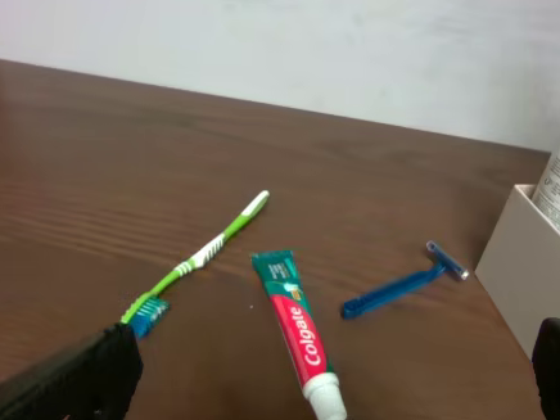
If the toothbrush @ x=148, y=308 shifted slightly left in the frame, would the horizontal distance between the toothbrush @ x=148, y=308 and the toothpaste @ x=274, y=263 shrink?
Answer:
no
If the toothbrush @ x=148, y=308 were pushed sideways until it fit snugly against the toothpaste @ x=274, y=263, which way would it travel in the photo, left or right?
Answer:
right
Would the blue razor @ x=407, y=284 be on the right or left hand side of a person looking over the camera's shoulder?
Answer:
right
